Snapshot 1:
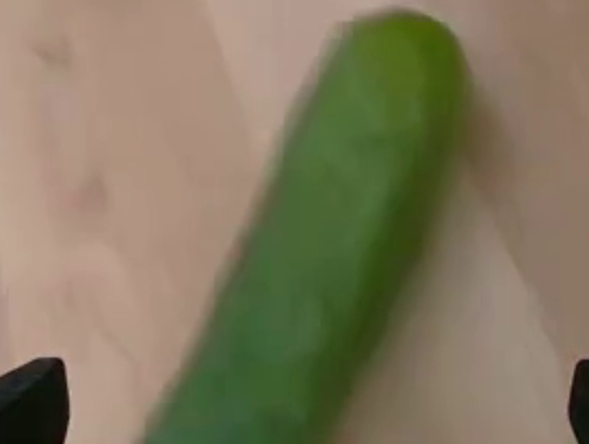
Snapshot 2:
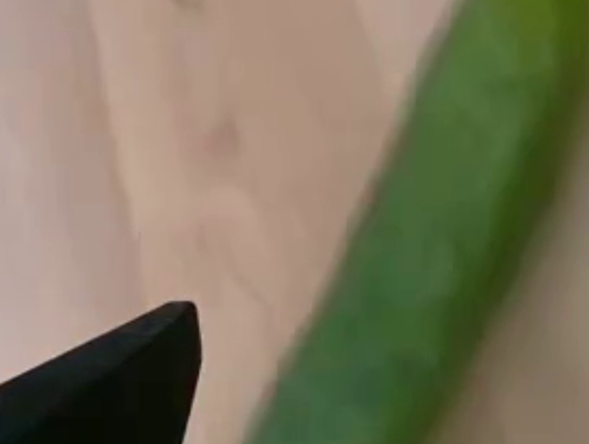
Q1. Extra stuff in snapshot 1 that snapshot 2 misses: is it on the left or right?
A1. right

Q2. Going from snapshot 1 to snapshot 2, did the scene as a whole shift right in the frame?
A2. yes

